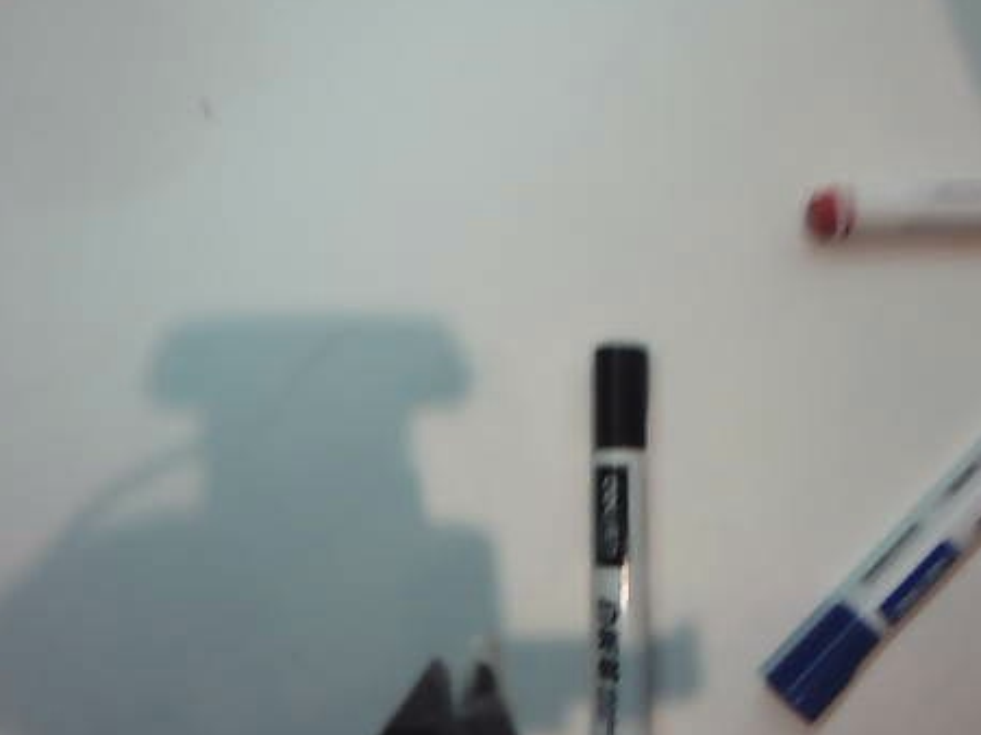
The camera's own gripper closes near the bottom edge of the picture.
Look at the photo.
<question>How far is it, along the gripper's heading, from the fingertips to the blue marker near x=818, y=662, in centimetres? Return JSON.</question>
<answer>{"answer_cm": 12.8}</answer>
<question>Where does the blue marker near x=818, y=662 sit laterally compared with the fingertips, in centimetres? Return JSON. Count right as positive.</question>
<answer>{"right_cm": 8.1}</answer>
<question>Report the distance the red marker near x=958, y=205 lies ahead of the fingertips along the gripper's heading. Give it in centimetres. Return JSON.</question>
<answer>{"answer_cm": 23.2}</answer>
